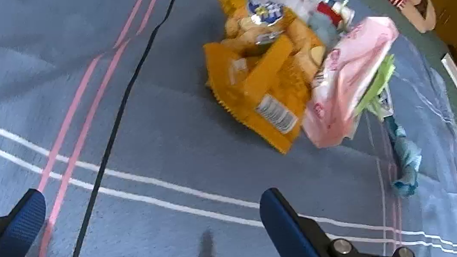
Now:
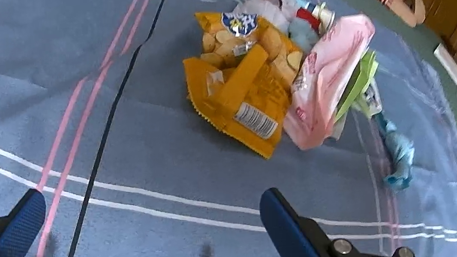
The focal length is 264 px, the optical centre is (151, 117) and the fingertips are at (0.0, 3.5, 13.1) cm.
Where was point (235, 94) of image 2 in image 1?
[259, 84]
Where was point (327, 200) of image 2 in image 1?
[335, 201]
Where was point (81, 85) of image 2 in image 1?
[95, 64]
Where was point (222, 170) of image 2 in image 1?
[238, 163]
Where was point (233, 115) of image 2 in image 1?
[254, 107]
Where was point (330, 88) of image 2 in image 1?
[351, 87]
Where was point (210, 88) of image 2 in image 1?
[233, 76]
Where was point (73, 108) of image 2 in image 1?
[85, 88]
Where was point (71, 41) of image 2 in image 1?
[84, 18]
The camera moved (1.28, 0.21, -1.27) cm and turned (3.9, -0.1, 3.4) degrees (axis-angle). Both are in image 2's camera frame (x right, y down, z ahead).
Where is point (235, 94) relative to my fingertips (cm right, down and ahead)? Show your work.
Match in image 1: (259, 84)
Lens distortion: too large to triangulate
Depth by eye ≈ 19.0 cm
Right of the camera ≈ 6.3 cm
Down from the camera ≈ -1.7 cm
Offset = (right, down, depth) - fingertips = (6.3, -1.7, 19.0) - (0.0, 3.5, 13.1) = (6.3, -5.2, 5.9) cm
Would closing now pinch that exact spot? no
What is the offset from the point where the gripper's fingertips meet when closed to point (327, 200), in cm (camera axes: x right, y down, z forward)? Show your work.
Match in image 1: (335, 201)
Lens distortion: too large to triangulate
Depth by eye ≈ 19.2 cm
Right of the camera ≈ 16.0 cm
Down from the camera ≈ 7.6 cm
Offset = (right, down, depth) - fingertips = (16.0, 7.6, 19.2) - (0.0, 3.5, 13.1) = (16.0, 4.1, 6.1) cm
Would closing now pinch that exact spot? no
